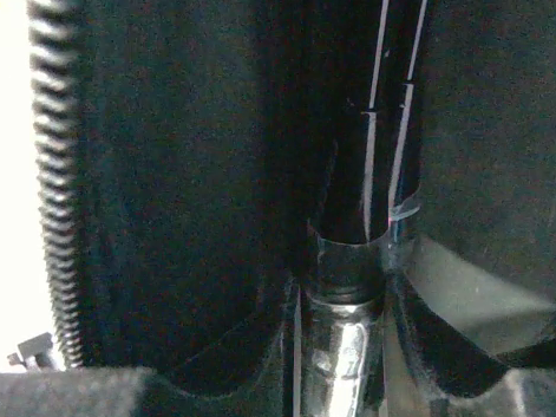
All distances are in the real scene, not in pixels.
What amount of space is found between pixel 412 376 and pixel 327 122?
2.48 inches

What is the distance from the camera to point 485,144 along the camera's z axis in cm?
12.9

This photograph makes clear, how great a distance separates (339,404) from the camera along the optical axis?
0.148 metres

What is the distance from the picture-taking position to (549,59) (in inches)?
4.25

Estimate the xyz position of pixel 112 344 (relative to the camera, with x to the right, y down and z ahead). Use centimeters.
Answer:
(-3.1, 2.6, 10.3)

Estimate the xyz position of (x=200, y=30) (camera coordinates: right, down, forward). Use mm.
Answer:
(-13, -30, 91)

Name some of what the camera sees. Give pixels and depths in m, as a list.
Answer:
- black racket (341, 372): 0.142 m

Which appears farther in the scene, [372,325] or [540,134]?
[372,325]

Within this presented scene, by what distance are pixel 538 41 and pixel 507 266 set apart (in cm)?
6.3

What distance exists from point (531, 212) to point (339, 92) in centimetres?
5.9

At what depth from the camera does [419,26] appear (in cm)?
10.9

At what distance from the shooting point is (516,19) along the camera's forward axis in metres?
0.110

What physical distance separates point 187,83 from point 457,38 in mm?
69

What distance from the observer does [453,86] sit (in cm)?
12.8

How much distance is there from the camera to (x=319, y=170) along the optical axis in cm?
12.7

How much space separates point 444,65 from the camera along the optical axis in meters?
0.127

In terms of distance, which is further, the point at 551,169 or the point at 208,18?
the point at 551,169
